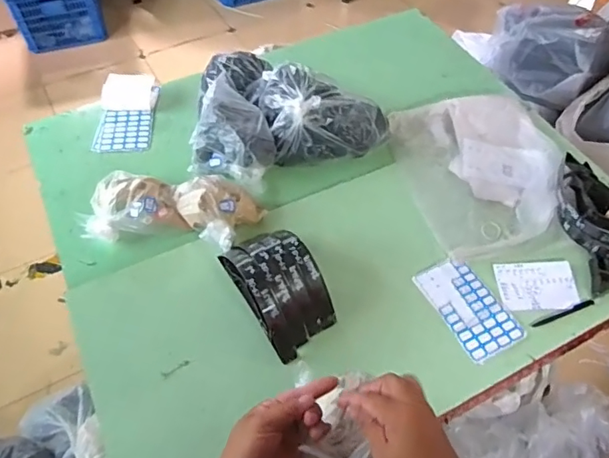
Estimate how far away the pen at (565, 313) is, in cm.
98.2
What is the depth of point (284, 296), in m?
0.88
